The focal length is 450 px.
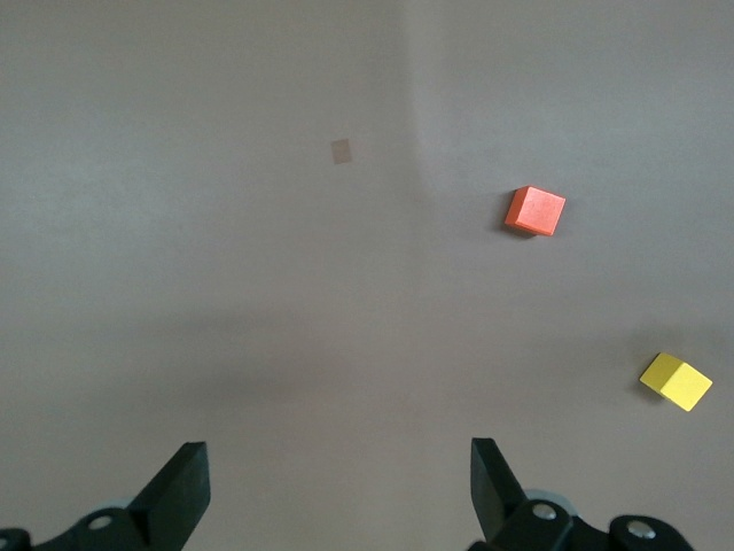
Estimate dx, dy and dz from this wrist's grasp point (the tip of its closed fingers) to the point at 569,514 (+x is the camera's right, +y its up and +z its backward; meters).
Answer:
(0.056, 0.008, 0.062)

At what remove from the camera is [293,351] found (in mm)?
609

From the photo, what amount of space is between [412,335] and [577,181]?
0.297 meters

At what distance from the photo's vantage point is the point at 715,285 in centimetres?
59.6

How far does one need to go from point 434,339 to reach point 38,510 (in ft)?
2.044

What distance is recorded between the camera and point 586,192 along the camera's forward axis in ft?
1.907

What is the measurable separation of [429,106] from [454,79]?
1.79 inches

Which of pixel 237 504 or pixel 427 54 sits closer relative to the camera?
pixel 427 54

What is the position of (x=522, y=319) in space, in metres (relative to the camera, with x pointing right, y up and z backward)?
(0.206, -0.053, -0.603)

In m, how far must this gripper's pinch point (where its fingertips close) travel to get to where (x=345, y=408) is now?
0.470

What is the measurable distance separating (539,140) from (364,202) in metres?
0.241

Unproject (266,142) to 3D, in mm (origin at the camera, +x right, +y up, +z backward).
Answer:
(-135, 178, -574)

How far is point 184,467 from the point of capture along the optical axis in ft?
0.438

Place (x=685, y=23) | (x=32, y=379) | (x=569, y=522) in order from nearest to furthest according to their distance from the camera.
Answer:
(x=569, y=522) → (x=685, y=23) → (x=32, y=379)

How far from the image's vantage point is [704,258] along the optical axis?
59.2cm

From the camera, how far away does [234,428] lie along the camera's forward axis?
24.54 inches

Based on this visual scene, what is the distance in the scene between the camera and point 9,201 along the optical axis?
0.585m

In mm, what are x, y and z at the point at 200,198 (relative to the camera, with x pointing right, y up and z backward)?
(-224, 109, -583)

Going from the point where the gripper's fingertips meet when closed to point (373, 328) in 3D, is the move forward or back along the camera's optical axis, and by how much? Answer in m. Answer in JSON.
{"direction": "forward", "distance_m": 0.440}

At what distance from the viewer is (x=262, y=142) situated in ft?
1.882

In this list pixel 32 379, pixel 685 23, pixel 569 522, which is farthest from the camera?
pixel 32 379

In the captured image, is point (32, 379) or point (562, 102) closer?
point (562, 102)

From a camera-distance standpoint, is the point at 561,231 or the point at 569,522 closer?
the point at 569,522

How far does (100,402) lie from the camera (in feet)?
2.032

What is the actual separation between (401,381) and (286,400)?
163 mm

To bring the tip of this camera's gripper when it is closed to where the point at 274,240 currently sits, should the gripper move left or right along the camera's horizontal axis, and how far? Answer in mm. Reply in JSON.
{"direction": "left", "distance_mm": 117}

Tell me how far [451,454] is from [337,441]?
16.2 centimetres
